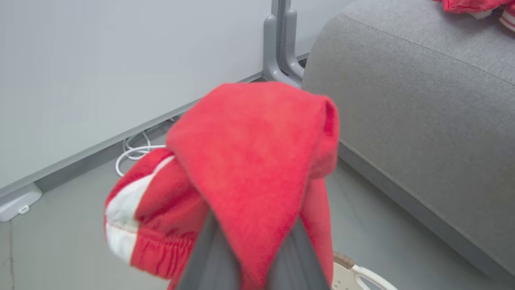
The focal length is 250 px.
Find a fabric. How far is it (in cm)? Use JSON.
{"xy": [460, 100], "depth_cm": 31.6}
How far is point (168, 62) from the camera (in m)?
0.574
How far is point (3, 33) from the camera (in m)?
0.368
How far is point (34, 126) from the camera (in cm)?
47.0
